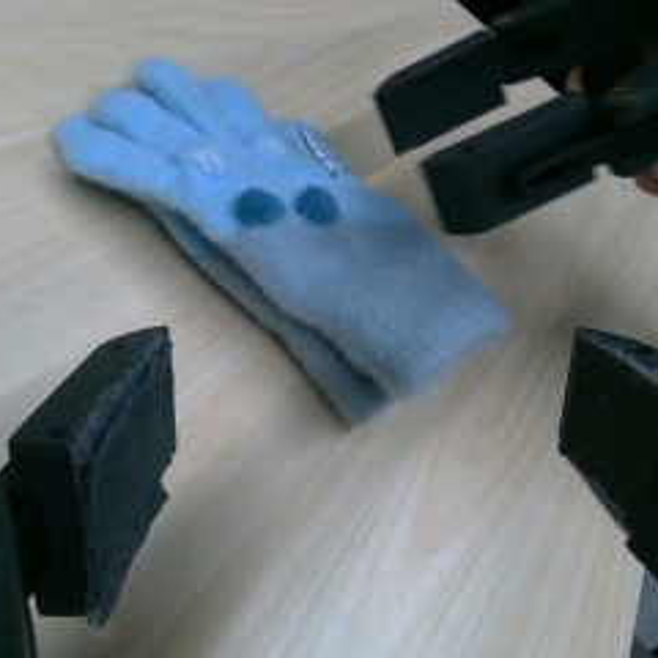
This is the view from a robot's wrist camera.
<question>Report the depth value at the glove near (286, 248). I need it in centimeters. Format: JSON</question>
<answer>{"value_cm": 15.5}</answer>
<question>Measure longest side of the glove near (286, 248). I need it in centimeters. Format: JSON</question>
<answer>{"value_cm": 12.3}</answer>
